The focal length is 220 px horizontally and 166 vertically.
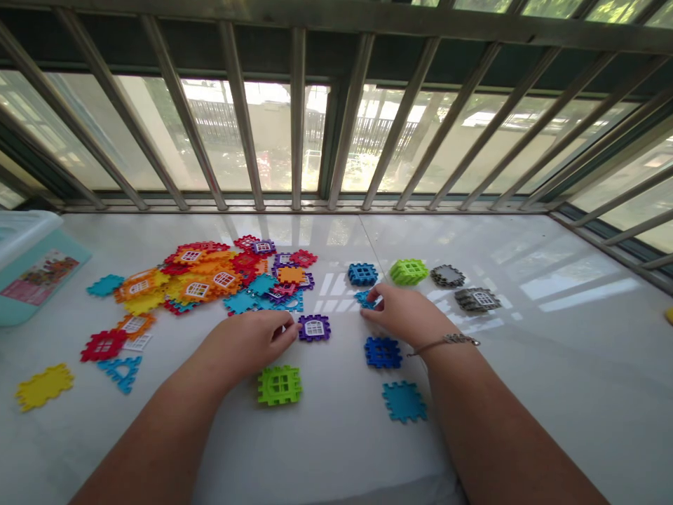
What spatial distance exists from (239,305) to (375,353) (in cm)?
24.5

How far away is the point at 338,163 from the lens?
1.636 feet

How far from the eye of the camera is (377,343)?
1.150ft

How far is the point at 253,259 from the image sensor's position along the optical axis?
1.471 feet

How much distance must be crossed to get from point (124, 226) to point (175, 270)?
12.46 inches

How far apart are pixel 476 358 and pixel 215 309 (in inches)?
14.76

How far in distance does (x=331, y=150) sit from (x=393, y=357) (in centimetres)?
57.3

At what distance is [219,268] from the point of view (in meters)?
0.38

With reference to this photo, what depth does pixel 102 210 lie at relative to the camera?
0.50m

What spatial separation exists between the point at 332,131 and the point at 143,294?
0.57 metres

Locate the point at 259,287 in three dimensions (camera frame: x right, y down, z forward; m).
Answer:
(-0.145, 0.086, 0.392)

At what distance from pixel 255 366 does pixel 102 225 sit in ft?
2.06

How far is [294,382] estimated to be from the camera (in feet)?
0.93

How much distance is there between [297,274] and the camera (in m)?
0.42

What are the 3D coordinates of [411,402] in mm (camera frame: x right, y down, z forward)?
(100, 272, 304)

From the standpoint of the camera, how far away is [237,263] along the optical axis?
1.398 feet

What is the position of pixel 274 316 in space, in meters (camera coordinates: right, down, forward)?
(-0.083, 0.112, 0.277)

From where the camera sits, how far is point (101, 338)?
29.1 centimetres
